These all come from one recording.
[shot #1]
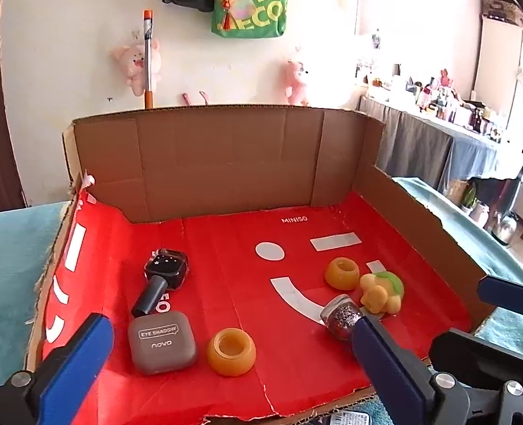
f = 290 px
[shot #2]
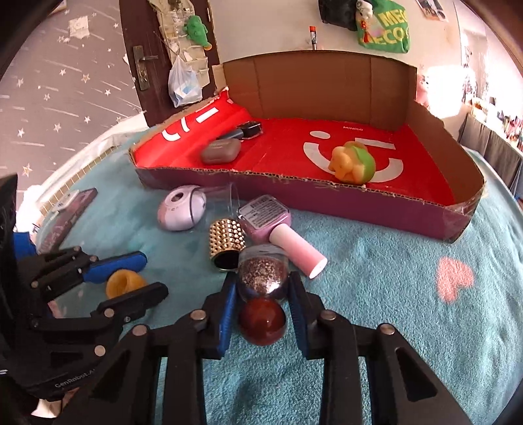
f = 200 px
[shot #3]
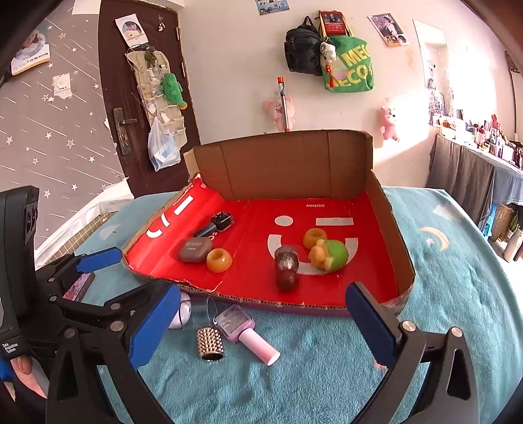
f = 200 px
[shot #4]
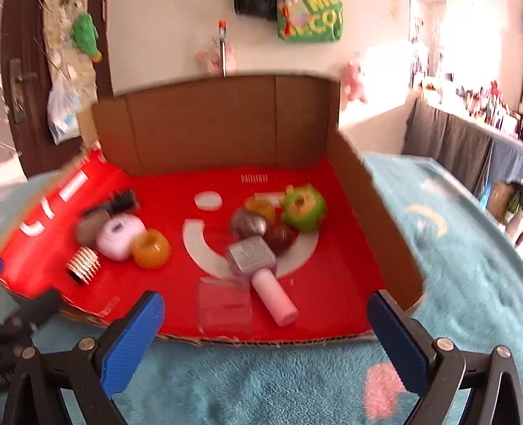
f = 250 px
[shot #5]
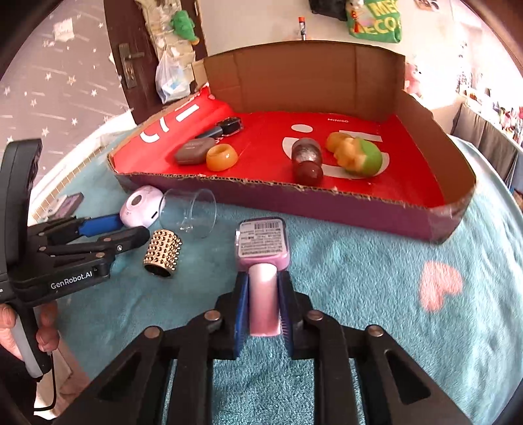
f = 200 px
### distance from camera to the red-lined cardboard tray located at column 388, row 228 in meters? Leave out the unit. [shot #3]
0.208

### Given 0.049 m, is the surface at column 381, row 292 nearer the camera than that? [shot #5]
No.

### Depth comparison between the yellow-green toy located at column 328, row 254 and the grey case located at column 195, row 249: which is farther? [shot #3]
grey case

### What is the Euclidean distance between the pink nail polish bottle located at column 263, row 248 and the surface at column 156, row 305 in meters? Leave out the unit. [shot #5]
0.090

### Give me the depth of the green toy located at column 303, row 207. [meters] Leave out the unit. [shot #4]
0.227

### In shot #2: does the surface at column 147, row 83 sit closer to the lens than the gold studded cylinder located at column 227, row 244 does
No.

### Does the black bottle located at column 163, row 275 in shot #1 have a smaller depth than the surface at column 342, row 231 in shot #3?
Yes.

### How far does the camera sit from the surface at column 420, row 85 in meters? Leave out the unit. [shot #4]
1.143

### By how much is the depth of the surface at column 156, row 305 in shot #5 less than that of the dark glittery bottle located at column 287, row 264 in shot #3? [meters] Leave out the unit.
0.110

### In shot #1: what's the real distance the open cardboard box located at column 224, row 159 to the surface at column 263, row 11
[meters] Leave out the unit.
1.024

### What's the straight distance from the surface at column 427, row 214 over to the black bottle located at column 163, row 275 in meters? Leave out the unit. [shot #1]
0.274

